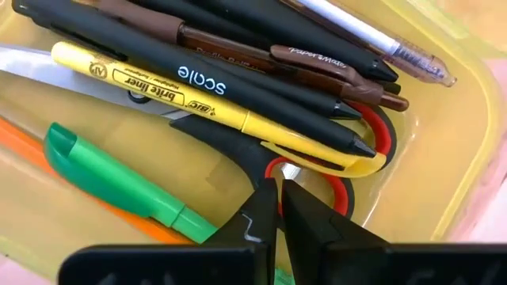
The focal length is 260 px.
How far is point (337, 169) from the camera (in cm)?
11.5
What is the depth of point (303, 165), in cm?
11.5
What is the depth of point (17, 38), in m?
0.102
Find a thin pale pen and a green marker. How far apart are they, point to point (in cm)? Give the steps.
Thin pale pen: at (380, 39), depth ≈ 10.8 cm
Green marker: at (119, 178), depth ≈ 10.4 cm
Gap across the image ≈ 12.3 cm
Depth gap = 10.8 - 10.4 = 0.4 cm
Total distance = sqrt(gap across the image^2 + depth gap^2) = sqrt(12.3^2 + 0.4^2) = 12.3 cm
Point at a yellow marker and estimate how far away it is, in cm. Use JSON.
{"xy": [198, 103], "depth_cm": 10.2}
